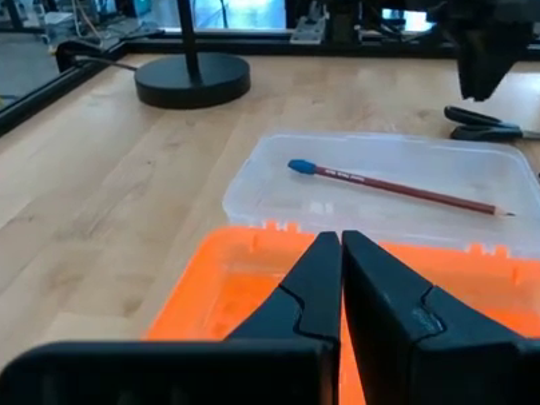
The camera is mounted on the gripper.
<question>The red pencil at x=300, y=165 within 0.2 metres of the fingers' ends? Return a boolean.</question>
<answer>false</answer>
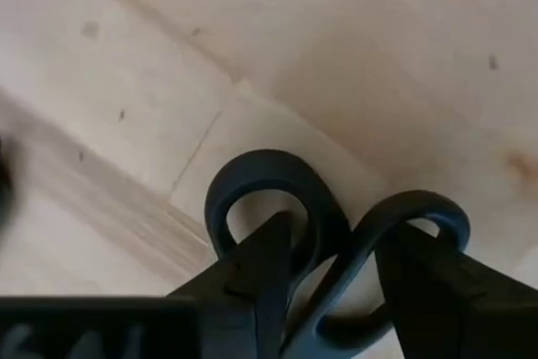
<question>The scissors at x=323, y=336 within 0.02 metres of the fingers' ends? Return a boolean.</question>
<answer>false</answer>
